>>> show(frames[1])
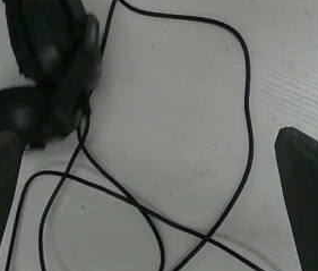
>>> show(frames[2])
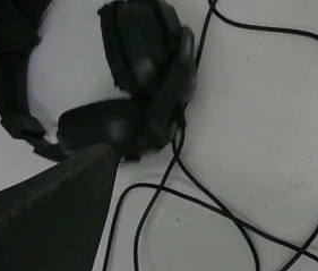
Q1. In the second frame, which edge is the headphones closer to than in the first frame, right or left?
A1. Right

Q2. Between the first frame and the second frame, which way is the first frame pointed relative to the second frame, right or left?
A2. Right

